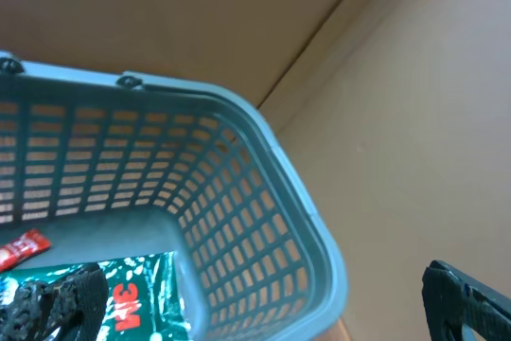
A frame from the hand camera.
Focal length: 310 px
From the current fingertip position, the green packet is reached by moving 166mm left, 284mm down and 210mm forward.
